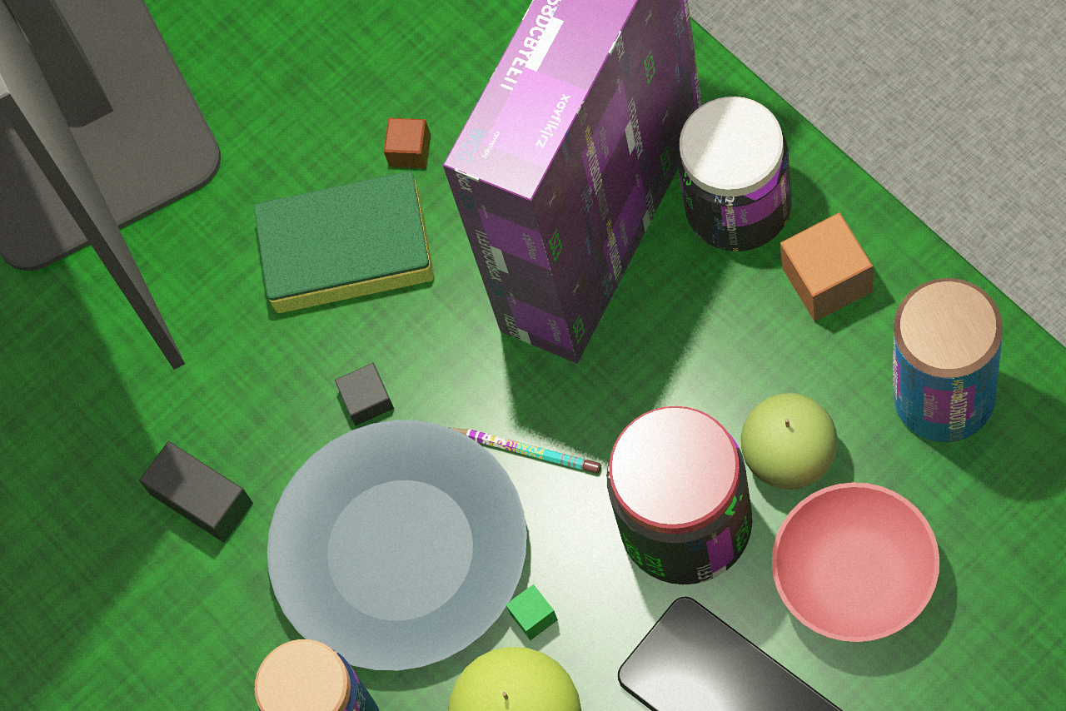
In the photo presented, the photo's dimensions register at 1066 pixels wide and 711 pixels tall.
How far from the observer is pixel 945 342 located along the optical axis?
5.332ft

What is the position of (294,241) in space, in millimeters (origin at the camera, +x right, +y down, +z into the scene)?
(-162, -78, 1809)

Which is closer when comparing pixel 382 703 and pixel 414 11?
pixel 382 703

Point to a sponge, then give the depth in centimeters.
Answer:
[343,242], 180.4 centimeters

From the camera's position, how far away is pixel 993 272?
2.509m

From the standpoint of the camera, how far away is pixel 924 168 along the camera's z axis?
2557 mm

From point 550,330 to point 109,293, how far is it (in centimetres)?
32.1

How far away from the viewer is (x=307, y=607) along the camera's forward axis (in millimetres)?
1726

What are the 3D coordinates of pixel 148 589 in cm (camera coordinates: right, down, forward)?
(-25.3, 15.4, 175.8)

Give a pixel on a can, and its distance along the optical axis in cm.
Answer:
(946, 359), 162.1 cm

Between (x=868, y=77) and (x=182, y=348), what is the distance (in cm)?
99.9

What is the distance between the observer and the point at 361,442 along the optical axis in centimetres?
176.2

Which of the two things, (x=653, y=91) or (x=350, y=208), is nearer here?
(x=653, y=91)

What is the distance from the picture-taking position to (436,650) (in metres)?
1.702

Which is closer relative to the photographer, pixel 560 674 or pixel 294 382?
pixel 560 674

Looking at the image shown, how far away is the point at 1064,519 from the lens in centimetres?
170.1

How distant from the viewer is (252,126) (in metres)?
1.879

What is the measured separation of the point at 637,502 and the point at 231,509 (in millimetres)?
289

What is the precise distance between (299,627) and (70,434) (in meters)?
0.222
